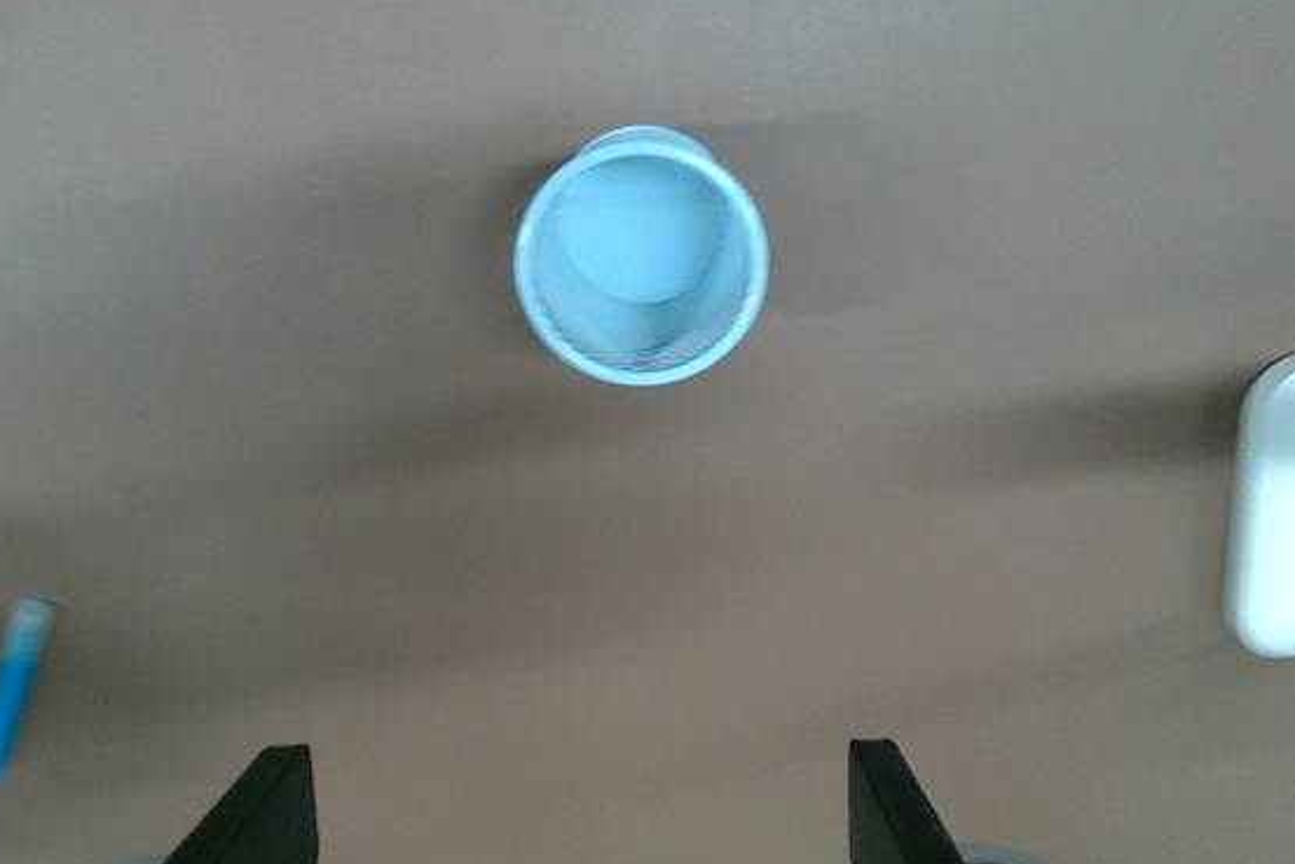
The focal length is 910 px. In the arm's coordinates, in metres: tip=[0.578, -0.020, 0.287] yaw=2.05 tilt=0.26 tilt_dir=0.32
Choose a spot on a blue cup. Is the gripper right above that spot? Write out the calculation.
Blue cup: pixel (642, 256)
Spot straight below the gripper: (638, 332)
Offset right in the image ≈ 0.002 m
Offset up in the image ≈ 0.037 m
Image right, in the arm's axes = (cos(yaw), sin(yaw)) = (cos(2.05), sin(2.05)) = (-0.461, 0.887)
Image up, in the arm's axes = (-sin(yaw), cos(yaw)) = (-0.887, -0.461)
Move = offset right × image right + offset up × image up = 0.002 × (-0.461, 0.887) + 0.037 × (-0.887, -0.461) = (-0.034, -0.015) m
New position = tip + move = (0.578, -0.020) + (-0.034, -0.015) = (0.544, -0.035) m
Length of the move = √((-0.034)² + (-0.015)²) = 0.037 m
Lined up (within 0.02 m)? 0.037 ≥ 0.02, so no
